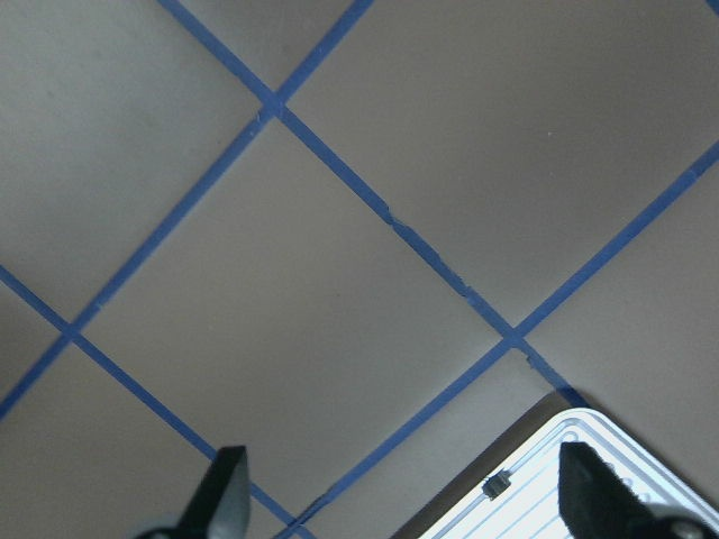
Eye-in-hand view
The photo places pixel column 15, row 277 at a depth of 40cm.
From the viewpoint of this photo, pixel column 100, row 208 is 38cm away.
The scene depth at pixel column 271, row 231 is 38cm.
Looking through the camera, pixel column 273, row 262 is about 38cm away.
